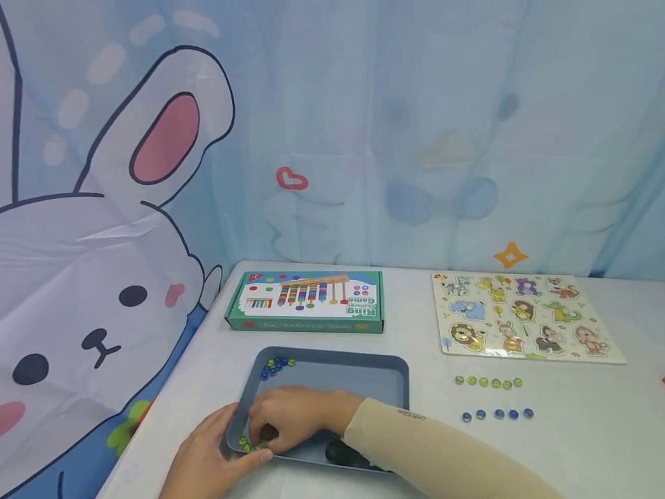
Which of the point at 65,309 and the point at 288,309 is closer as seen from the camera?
the point at 65,309

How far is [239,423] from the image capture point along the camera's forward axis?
1.741 ft

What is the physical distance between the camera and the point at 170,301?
590 millimetres

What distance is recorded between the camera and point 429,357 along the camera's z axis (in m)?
0.596

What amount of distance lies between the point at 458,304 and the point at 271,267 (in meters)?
0.465

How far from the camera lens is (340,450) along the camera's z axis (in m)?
0.465

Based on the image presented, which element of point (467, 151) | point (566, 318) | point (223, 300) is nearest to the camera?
point (467, 151)

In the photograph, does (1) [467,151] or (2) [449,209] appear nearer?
(1) [467,151]

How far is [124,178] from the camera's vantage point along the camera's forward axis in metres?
0.469

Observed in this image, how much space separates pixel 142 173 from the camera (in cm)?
48.4

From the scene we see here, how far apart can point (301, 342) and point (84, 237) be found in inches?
15.71

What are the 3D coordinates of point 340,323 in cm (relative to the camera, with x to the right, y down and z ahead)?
(1.5, 16.1, 64.7)

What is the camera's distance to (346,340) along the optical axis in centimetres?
63.7

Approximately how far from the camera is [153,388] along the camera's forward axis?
23.19 inches

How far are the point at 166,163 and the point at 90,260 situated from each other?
19.2cm

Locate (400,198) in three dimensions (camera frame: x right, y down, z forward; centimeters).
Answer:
(13.5, -11.3, 65.7)

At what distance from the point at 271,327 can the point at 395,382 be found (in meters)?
0.260

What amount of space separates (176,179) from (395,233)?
0.441 m

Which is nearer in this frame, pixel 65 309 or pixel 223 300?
pixel 65 309

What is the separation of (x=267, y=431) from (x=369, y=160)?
536mm

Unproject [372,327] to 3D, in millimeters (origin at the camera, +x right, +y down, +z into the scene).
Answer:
(78, 167, 641)

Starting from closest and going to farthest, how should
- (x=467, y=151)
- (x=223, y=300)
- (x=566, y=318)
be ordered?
(x=467, y=151), (x=566, y=318), (x=223, y=300)

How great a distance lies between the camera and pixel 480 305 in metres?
0.677
